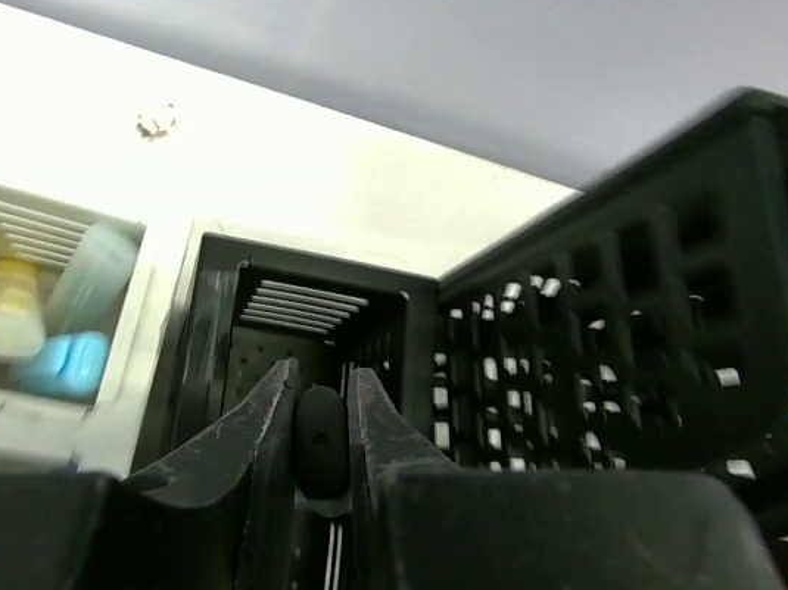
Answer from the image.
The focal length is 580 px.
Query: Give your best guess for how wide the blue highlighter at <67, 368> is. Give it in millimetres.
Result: Close to 30 mm.
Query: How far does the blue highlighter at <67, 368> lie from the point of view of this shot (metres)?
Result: 0.21 m.
